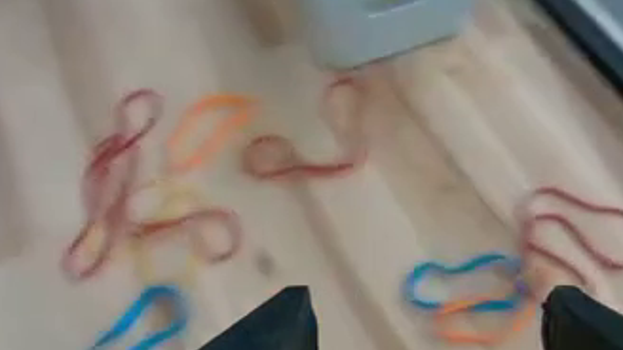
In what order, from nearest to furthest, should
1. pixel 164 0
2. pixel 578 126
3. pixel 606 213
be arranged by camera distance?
pixel 606 213, pixel 578 126, pixel 164 0

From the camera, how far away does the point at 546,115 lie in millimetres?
430

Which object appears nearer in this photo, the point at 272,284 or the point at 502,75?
the point at 272,284

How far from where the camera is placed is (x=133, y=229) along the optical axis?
42.4 centimetres

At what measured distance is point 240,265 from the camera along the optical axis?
1.311ft

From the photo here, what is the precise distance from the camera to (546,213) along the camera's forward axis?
39.0 centimetres

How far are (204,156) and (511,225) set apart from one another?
0.713ft

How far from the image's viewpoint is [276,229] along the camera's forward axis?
0.410 meters

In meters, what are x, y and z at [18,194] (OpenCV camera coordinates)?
(-0.201, 0.015, 0.450)

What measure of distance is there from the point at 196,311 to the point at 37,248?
12.1 cm

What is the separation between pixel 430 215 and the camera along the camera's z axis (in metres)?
0.401

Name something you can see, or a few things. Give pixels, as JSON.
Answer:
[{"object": "blue band", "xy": [464, 280]}]

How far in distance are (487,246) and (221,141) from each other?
0.658ft

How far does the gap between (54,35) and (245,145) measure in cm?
20.0

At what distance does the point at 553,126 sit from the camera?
424 millimetres

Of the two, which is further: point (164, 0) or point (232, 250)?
point (164, 0)

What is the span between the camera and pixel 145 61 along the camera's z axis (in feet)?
1.644

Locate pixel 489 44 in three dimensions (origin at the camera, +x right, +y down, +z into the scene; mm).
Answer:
(137, -100, 470)
